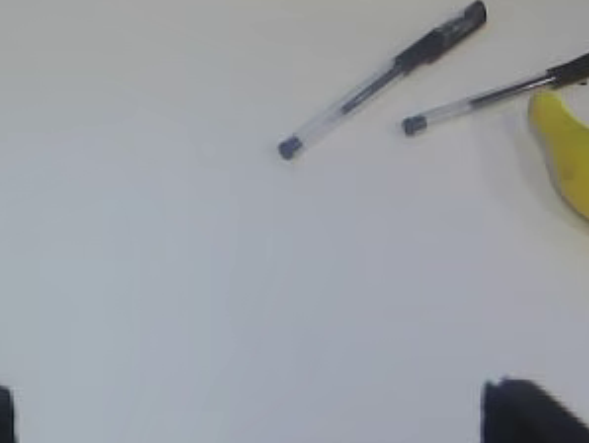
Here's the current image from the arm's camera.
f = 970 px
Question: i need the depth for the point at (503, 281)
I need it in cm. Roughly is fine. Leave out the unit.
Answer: 43

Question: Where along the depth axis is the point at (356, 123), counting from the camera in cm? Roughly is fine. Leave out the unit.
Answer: 47

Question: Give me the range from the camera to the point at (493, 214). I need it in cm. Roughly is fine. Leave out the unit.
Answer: 45

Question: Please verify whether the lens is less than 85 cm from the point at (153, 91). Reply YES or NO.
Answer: YES

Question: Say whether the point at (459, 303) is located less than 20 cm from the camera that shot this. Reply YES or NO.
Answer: NO

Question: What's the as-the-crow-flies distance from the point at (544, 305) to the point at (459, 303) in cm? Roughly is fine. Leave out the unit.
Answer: 4

